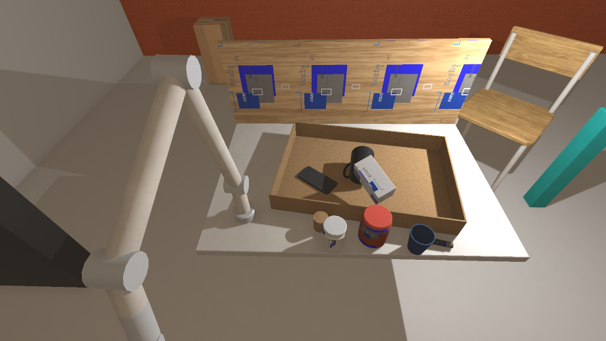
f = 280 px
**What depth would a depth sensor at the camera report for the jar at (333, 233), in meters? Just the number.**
0.782

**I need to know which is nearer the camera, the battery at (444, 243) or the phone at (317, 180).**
battery

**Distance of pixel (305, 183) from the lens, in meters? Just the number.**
1.036

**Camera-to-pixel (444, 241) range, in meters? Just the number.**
0.844

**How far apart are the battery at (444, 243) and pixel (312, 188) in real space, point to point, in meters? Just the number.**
0.453

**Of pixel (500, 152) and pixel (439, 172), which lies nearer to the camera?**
pixel (439, 172)

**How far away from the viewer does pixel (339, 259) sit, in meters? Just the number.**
1.559

